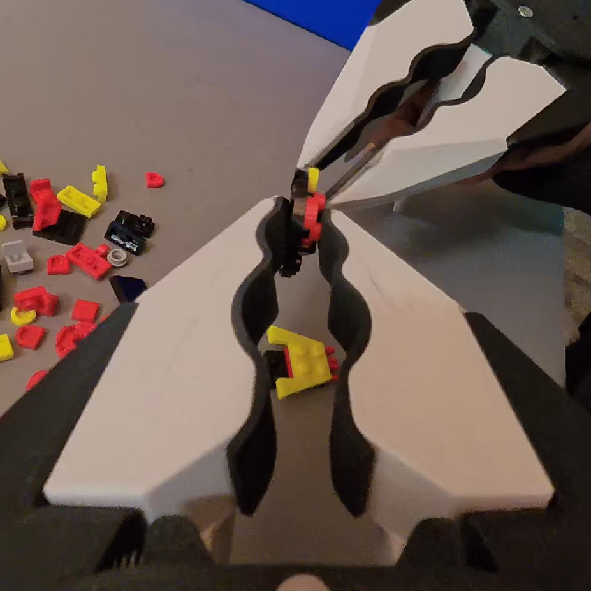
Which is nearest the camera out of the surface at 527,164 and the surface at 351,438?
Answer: Between the surface at 527,164 and the surface at 351,438, the one closer to the camera is the surface at 351,438.
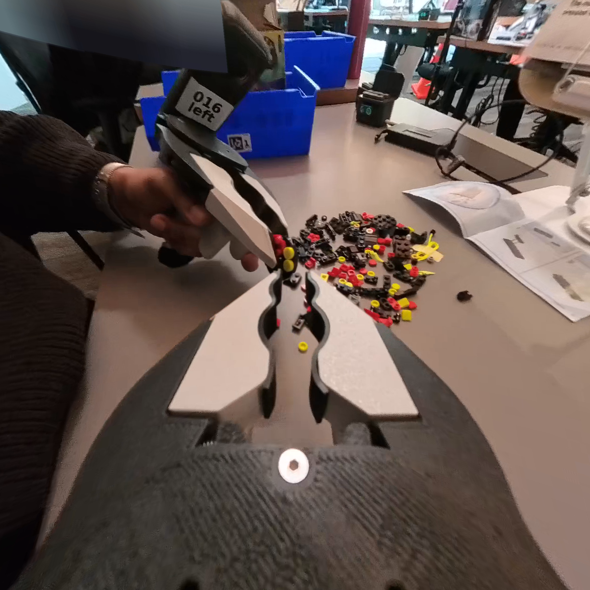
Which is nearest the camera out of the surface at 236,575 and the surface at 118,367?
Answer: Between the surface at 236,575 and the surface at 118,367, the one closer to the camera is the surface at 236,575.
